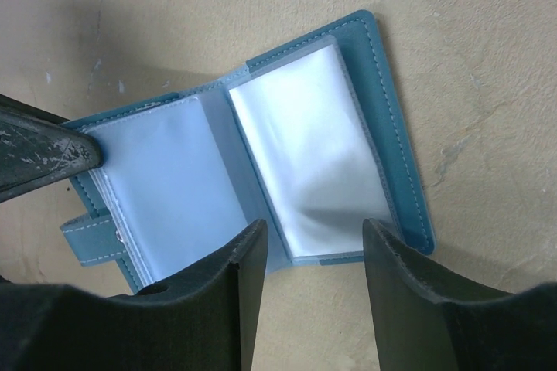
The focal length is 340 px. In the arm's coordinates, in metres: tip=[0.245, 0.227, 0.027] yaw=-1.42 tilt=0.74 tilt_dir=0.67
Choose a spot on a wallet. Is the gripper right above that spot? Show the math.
Wallet: at (274, 144)
Where the gripper would land: (321, 219)
Error right in the picture: about -0.022 m
Error up in the picture: about 0.035 m
Picture right, in the arm's axes = (cos(yaw), sin(yaw)) = (cos(-1.42), sin(-1.42)) = (0.150, -0.989)
Picture up, in the arm's axes = (-sin(yaw), cos(yaw)) = (0.989, 0.150)
Move = error right * picture right + error up * picture up = -0.022 * (0.150, -0.989) + 0.035 * (0.989, 0.150) = (0.031, 0.027) m
New position = tip + move = (0.245, 0.227) + (0.031, 0.027) = (0.276, 0.254) m
Length of the move = sqrt(0.031^2 + 0.027^2) = 0.041 m
Lined up (within 0.02 m)? 0.041 >= 0.02, so no
